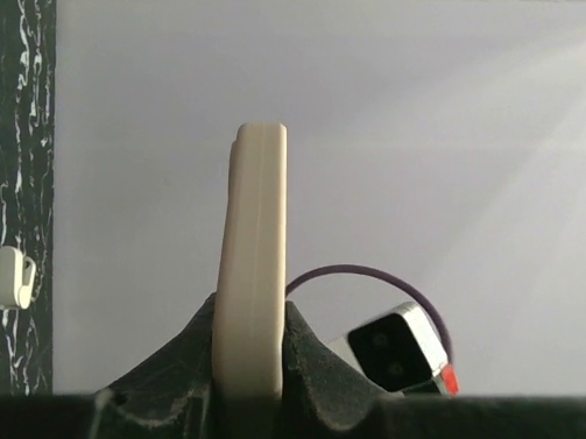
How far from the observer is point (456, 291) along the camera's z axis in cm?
77.5

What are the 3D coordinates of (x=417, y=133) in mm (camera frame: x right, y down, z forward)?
(193, -133, 808)

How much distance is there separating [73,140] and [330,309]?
0.465 metres

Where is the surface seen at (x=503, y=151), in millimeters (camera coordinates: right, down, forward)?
(327, -104, 813)

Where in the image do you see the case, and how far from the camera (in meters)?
(253, 245), 0.097 meters

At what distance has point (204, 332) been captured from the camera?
0.354ft

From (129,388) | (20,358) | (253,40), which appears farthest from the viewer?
(253,40)

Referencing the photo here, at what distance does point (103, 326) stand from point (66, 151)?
266mm

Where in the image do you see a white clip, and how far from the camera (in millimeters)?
[13,276], 516 millimeters

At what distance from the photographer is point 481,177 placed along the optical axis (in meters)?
0.805

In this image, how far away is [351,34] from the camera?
32.38 inches

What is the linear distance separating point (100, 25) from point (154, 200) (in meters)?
0.291

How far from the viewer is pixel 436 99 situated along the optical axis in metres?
0.818

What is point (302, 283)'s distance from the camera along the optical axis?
76.2 centimetres

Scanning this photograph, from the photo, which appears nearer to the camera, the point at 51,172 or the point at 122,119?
the point at 51,172

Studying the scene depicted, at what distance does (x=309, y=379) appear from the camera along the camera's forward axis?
8.5 cm

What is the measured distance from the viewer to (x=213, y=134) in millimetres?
780

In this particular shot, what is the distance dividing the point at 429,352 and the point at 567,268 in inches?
24.48

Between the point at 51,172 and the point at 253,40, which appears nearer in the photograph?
the point at 51,172
